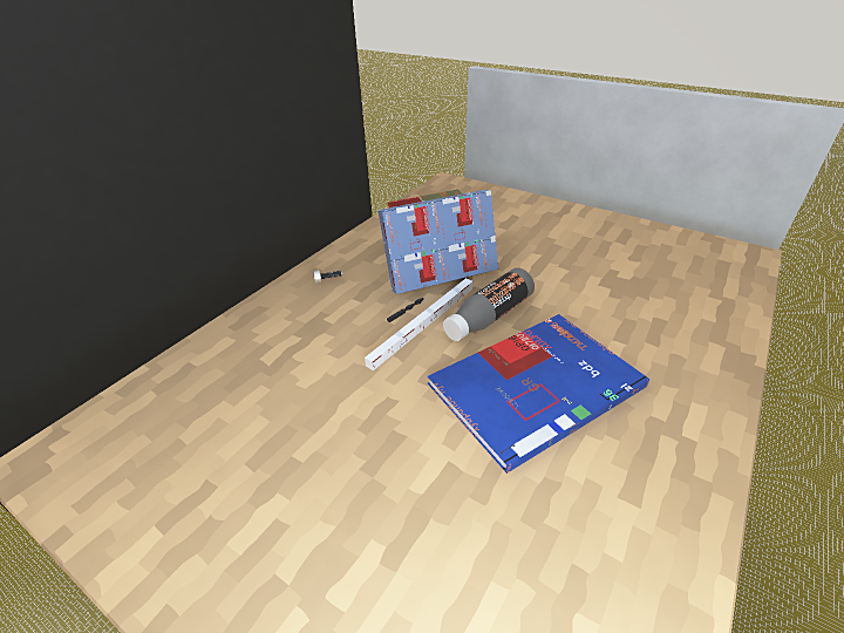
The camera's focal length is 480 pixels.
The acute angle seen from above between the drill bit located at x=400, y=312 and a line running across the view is 45°.
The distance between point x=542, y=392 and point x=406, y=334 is 173 millimetres.
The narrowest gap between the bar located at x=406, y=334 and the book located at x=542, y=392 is 62 millimetres.
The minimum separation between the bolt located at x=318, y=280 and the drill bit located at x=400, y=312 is 117 millimetres.
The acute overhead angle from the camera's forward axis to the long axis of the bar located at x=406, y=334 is 40°.
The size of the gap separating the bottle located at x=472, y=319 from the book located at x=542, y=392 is 26 millimetres.
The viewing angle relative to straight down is 51°.
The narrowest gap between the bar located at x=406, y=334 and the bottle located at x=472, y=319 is 28 millimetres.
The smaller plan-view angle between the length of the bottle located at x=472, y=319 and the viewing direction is 46°.
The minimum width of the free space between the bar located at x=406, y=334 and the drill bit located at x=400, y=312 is 24 millimetres.
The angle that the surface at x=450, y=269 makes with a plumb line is 21°.
